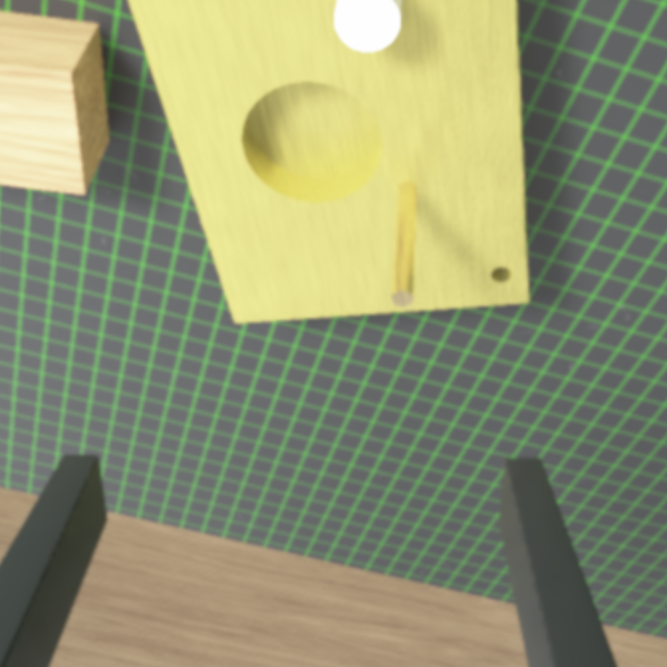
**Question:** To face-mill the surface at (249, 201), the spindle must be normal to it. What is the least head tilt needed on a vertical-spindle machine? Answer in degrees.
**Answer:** 0

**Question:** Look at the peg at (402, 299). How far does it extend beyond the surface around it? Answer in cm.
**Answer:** 5.1

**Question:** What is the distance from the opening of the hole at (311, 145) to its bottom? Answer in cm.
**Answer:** 1.3

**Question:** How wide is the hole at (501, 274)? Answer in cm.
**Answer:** 0.7

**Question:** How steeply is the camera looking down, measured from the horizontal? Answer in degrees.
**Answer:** 46

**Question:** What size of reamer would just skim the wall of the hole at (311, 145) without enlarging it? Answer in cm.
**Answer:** 4.3

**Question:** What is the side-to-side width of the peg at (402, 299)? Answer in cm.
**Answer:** 0.6

